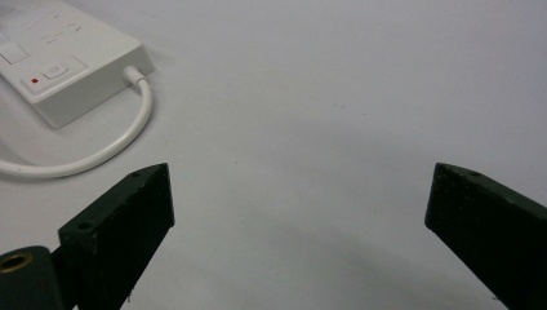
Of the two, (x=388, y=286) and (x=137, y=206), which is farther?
(x=388, y=286)

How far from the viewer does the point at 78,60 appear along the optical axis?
0.205 m

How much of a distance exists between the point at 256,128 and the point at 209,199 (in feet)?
0.182

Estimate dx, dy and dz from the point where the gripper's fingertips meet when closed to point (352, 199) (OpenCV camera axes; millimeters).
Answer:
(32, 16, 31)

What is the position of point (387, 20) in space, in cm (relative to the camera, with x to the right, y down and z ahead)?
(10.2, -12.0, 24.9)

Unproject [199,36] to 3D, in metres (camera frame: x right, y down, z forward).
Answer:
(-0.068, -0.109, 0.259)

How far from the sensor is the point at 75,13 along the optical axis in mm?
255

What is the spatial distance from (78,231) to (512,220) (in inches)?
3.70

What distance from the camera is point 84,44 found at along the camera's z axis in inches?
8.62

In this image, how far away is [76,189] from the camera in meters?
0.163

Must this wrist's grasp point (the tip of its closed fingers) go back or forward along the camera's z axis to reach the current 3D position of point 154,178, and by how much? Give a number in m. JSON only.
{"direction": "back", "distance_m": 0.030}

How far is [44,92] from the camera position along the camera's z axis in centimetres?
18.2

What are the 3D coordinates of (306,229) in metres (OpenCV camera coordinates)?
(0.016, 0.036, 0.136)

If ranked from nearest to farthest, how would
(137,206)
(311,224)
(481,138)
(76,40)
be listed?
(137,206) < (311,224) < (481,138) < (76,40)

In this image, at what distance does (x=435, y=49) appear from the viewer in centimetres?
21.6

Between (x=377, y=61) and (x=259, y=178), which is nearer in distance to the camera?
(x=259, y=178)

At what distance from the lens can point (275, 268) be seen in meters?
0.126

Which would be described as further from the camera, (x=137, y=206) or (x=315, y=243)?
(x=315, y=243)

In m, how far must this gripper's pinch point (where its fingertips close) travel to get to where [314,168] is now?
0.047

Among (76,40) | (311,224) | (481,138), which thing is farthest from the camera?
(76,40)

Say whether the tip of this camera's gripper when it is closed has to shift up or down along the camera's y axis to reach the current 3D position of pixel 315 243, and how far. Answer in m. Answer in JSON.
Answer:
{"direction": "down", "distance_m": 0.035}

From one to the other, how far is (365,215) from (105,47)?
221mm

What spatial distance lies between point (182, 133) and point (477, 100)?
0.630ft

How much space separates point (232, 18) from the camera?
275 millimetres

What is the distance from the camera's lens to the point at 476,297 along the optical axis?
112mm

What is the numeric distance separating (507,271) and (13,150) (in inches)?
10.26

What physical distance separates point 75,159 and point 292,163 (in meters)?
0.138
